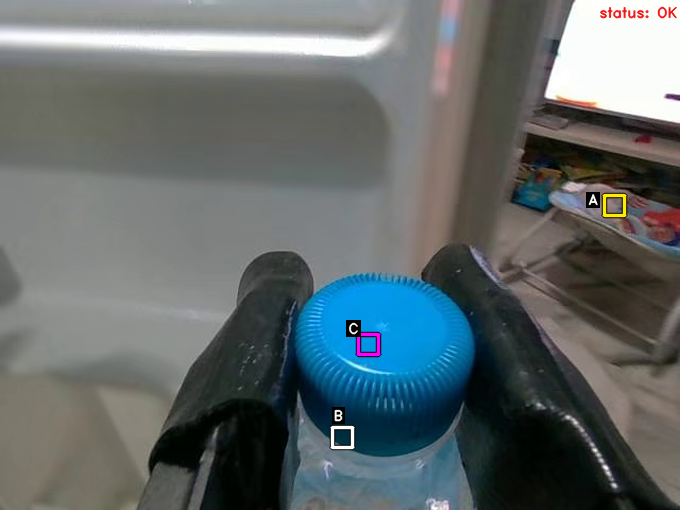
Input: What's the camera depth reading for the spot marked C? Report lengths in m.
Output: 0.067 m
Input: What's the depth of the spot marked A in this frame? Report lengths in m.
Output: 1.272 m
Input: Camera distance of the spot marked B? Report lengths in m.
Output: 0.067 m
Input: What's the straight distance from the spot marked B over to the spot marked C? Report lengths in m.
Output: 0.015 m
